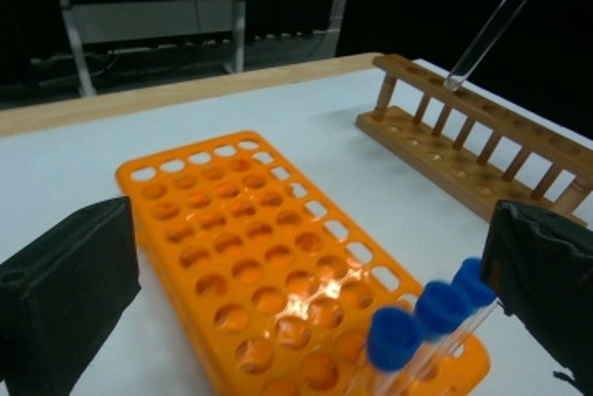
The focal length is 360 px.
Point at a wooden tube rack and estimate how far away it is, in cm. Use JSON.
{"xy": [480, 185], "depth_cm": 35.1}
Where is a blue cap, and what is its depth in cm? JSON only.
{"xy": [394, 337], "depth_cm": 11.1}
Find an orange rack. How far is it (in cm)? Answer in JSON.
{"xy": [279, 278], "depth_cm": 20.5}
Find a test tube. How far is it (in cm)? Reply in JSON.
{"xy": [501, 22], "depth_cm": 27.1}
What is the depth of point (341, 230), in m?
0.256
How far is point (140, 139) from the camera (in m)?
0.376
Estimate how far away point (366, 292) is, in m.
0.205
